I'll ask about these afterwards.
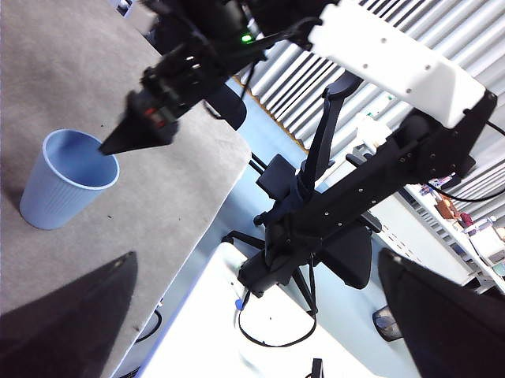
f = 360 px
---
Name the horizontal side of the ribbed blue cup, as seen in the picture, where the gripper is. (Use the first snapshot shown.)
Right.
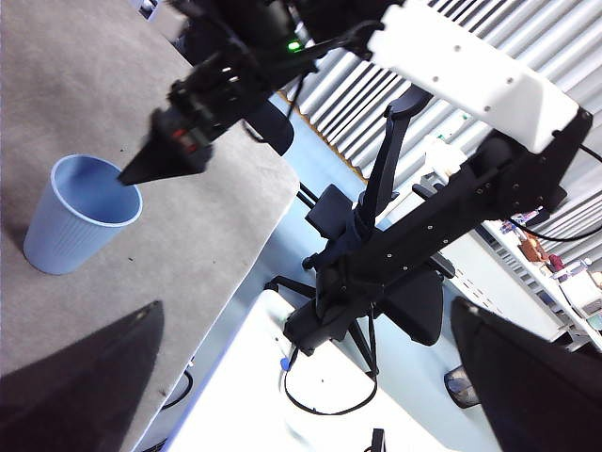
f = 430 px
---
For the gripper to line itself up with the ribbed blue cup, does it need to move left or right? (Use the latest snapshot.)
Left.
